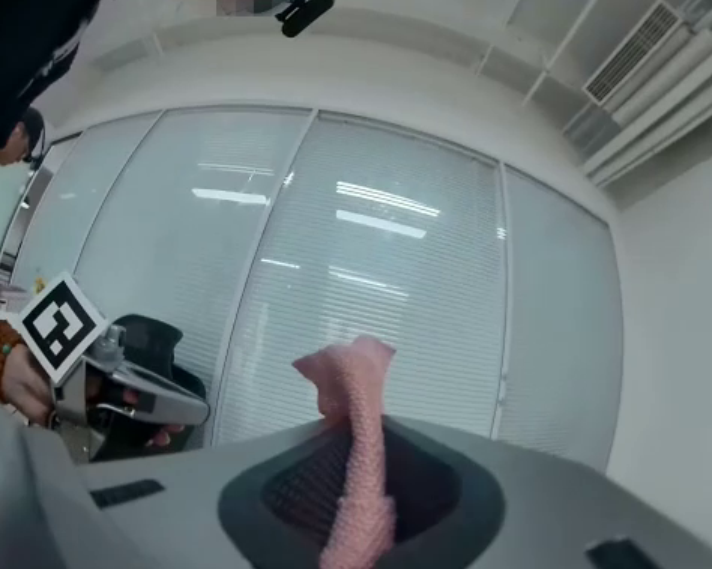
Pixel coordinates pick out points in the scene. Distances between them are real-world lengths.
How much is the distance from the spot at (200,165) to the spot at (422,194)? Round it. Write numbers in words.

one hundred seven centimetres

Determine whether the spot at (254,182) is positioned at a distance of less than 200 centimetres from the camera. Return a boolean.

true

Which is at less depth: the spot at (422,194) or the spot at (224,367)?

the spot at (224,367)

Tell me the distance from the viewpoint to the spot at (239,251). Round it. Write numbers in words.

eighty-three centimetres

Tell me the distance from the camera to the spot at (221,416). Round it. Write numbers in words.

sixty-six centimetres

Does the spot at (200,165) lie beyond 50 centimetres of the camera? Return a boolean.

true

From where this photo was taken, how far away is the spot at (305,122)? Round it. Write numbers in words.

one hundred five centimetres

What's the length of the vector from the spot at (254,182) to the spot at (221,416)? Round it. Write numbers in words.

ninety-five centimetres

